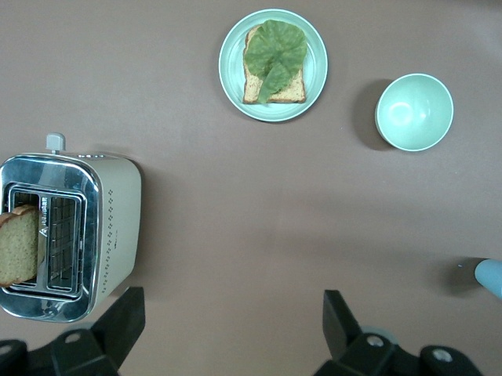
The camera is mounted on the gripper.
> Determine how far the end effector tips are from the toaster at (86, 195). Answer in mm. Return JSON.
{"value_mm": 353}
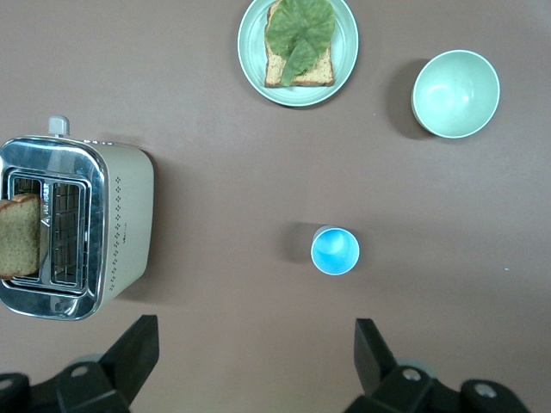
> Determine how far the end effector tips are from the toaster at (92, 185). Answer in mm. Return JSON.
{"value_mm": 368}
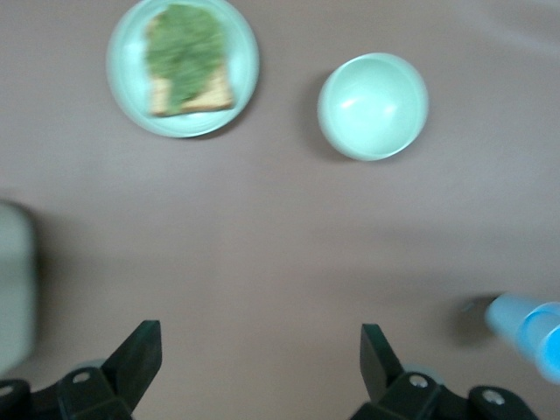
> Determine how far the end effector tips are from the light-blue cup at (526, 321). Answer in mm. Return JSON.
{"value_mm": 433}
